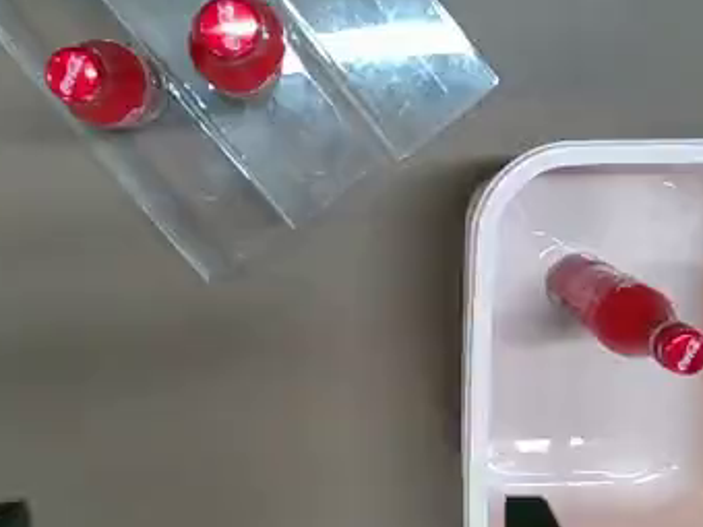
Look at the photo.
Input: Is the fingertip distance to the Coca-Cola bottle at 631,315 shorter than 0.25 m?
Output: no
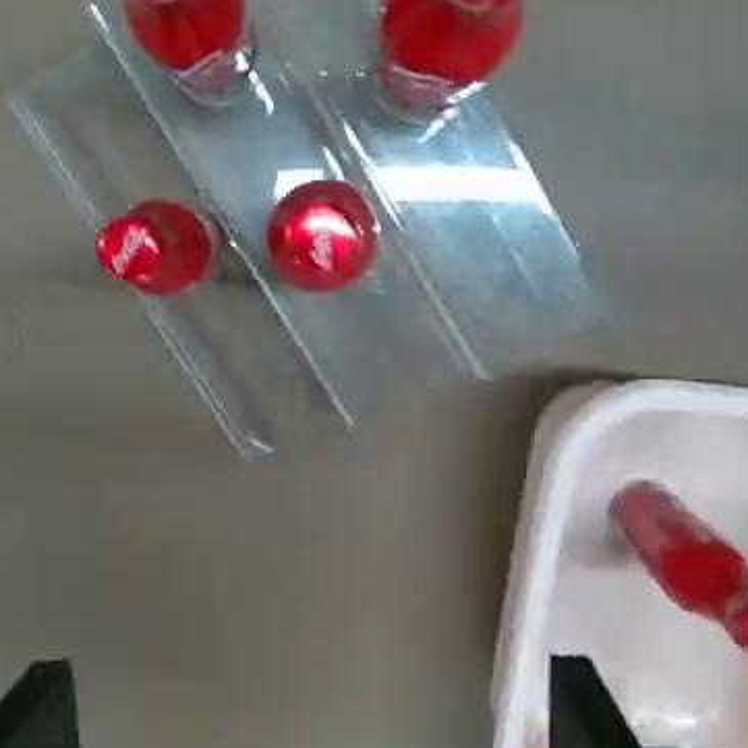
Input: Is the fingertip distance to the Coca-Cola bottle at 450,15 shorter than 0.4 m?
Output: yes
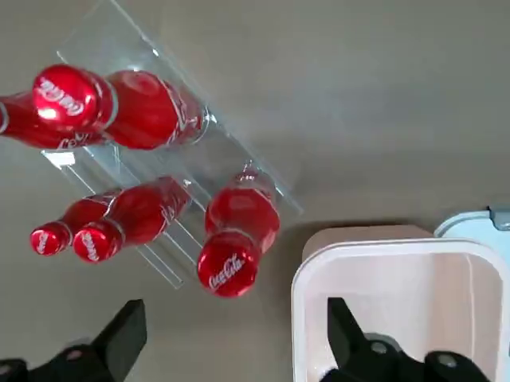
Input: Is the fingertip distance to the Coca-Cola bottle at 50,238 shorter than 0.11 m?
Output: no
